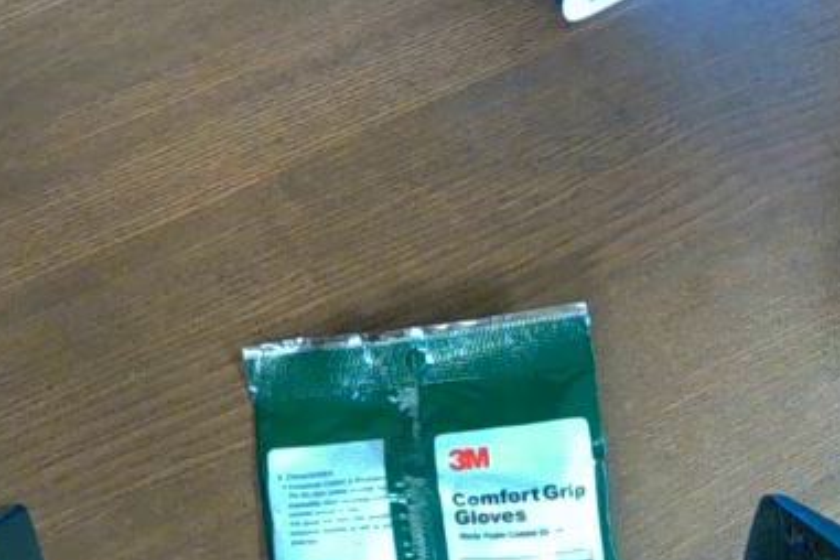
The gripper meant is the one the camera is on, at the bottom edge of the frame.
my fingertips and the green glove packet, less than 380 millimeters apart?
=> Yes
